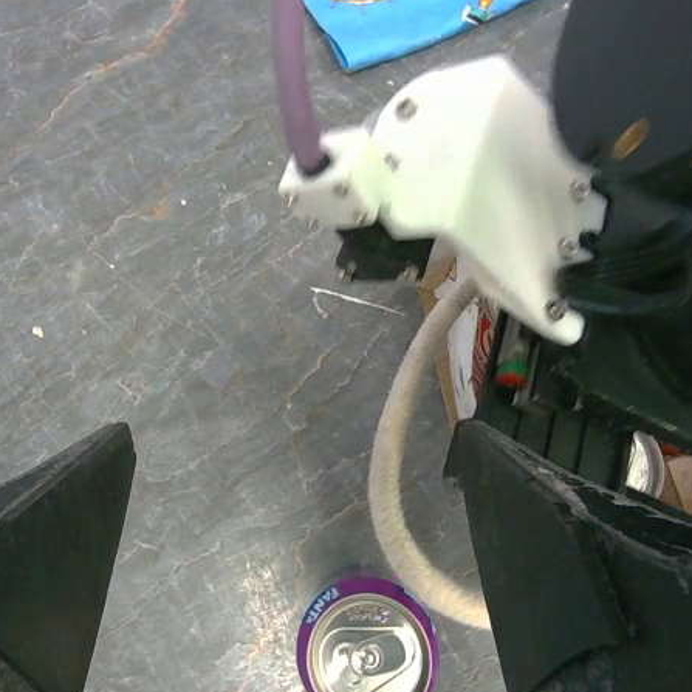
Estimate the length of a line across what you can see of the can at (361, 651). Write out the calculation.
Physical span ≈ 6.2 cm
Opposite edges: (298, 651), (438, 651)
Span in pixels = 438 - 298 = 140 px
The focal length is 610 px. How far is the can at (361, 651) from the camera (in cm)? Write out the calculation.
Distance from the camera = focal length * physical span / span in pixels = 610 * 6.2 / 140 = 27.0 cm
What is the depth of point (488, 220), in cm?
15.0
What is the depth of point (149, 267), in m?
0.446
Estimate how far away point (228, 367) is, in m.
0.420
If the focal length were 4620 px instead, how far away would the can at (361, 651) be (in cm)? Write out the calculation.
Distance from the camera = focal length * physical span / span in pixels = 4620 * 6.2 / 140 = 204.6 cm
